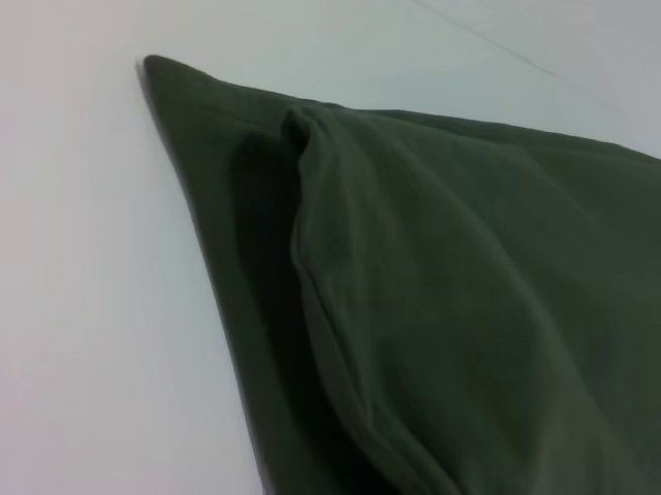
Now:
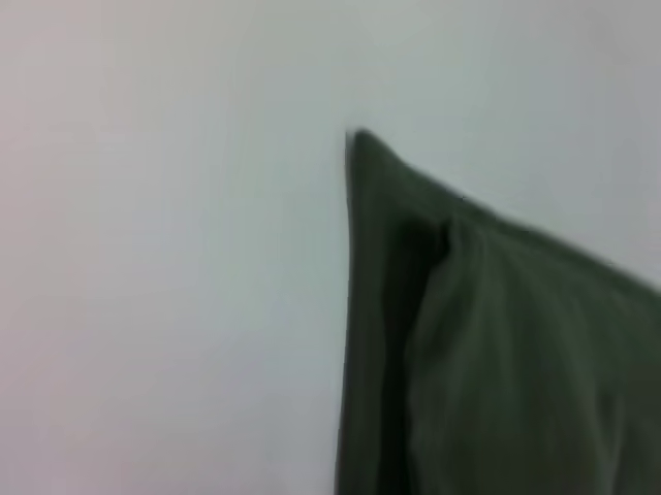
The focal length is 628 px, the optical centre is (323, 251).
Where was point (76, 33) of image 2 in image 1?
out of view
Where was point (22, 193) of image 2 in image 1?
out of view
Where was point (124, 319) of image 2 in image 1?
out of view
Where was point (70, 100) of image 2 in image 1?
out of view
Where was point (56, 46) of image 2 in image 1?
out of view
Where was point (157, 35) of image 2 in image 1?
out of view
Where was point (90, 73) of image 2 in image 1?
out of view
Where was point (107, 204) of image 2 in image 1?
out of view
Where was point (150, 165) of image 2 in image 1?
out of view
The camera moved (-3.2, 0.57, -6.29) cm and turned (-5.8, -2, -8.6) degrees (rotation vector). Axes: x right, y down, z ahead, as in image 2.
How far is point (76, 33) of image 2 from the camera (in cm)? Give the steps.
In image 1: out of view, so can't triangulate
Depth ≈ 22.5 cm
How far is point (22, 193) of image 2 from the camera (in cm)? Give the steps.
In image 1: out of view, so can't triangulate
Depth ≈ 19.9 cm
